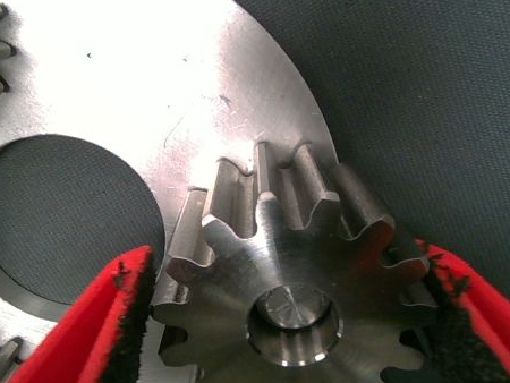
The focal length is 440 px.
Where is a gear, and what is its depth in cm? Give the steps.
Pixel: (280, 298)
Opposite edges: (161, 283), (417, 283)
Apparent size = 417 - 161 = 256 px
Real size: about 4.5 cm
Depth = focal length * real size / apparent size = 440 * 4.5 / 256 = 7.7 cm
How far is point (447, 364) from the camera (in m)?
0.077
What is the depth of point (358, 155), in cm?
10.8
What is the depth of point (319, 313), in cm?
8.2
